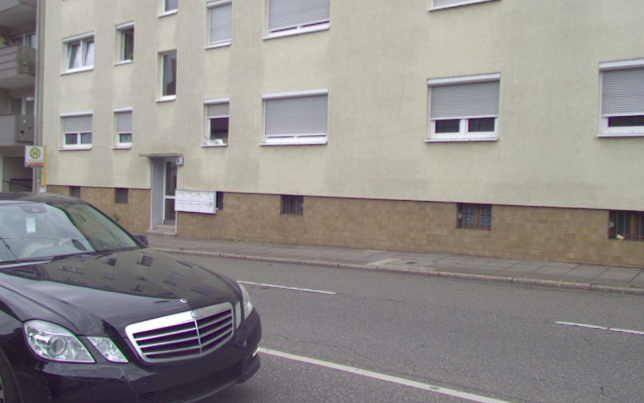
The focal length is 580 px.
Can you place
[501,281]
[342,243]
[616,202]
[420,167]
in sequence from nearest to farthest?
[501,281]
[616,202]
[420,167]
[342,243]

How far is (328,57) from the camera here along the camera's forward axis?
1483 centimetres

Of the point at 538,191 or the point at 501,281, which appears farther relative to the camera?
the point at 538,191

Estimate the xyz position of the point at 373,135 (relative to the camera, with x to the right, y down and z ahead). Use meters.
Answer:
(1.23, -1.57, 14.13)

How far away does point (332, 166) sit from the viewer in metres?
14.8

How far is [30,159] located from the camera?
2137 centimetres

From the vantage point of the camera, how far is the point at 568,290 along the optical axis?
31.0 feet

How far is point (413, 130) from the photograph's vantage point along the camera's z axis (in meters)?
13.5

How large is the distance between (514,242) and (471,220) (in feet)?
3.41

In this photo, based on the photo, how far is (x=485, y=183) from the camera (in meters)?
12.7

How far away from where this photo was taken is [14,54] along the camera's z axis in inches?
867

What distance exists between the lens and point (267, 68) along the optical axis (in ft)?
52.2

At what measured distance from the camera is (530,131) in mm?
12165

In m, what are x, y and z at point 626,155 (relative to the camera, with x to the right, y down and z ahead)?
(5.60, -0.85, 11.27)

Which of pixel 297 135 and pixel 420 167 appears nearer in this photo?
pixel 420 167

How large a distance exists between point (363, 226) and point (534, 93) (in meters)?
4.83

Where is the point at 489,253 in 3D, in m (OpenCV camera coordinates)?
(3.52, 1.05, 12.71)

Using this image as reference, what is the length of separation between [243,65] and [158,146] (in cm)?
423

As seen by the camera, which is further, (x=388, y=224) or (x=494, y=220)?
(x=388, y=224)

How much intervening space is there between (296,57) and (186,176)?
5243mm

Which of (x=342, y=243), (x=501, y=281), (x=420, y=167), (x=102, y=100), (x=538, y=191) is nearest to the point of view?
(x=501, y=281)

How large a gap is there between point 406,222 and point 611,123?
15.1 feet

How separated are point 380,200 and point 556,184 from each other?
3.88 meters
